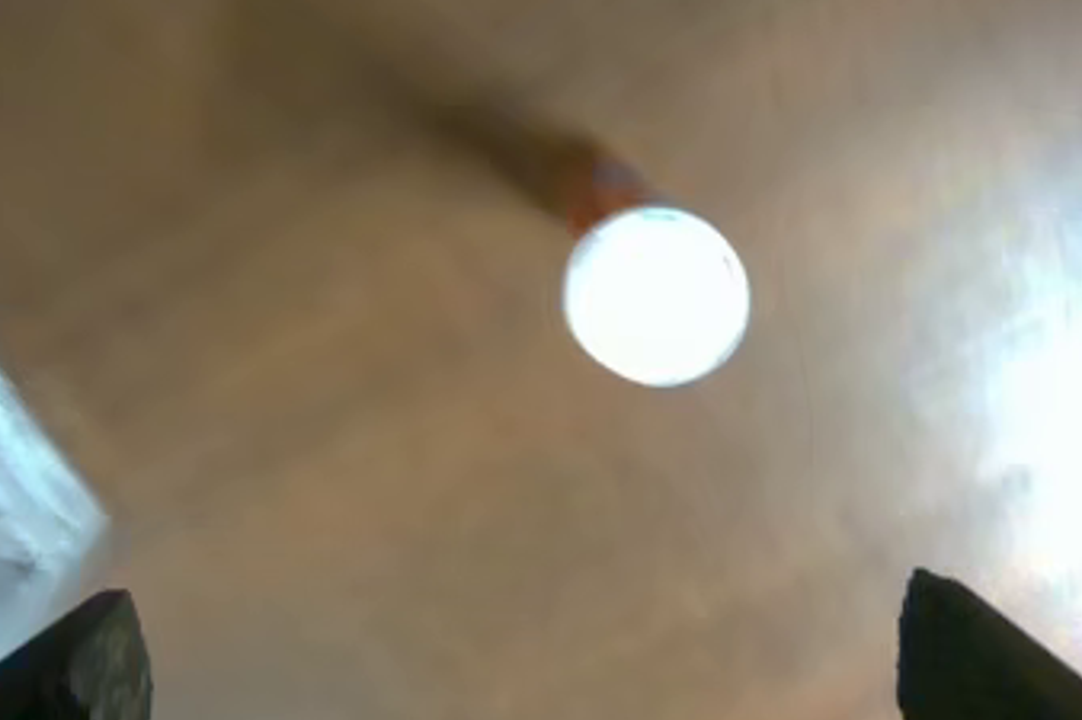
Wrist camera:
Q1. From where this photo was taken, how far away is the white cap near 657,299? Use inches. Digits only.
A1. 8.2

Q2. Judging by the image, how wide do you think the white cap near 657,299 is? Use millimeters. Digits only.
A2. 37

